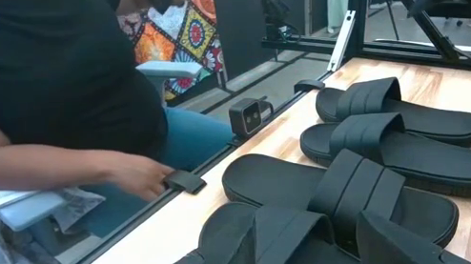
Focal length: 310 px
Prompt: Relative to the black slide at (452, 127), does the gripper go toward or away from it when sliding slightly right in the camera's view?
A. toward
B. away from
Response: A.

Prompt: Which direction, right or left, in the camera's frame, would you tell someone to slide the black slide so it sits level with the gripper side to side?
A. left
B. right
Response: A.

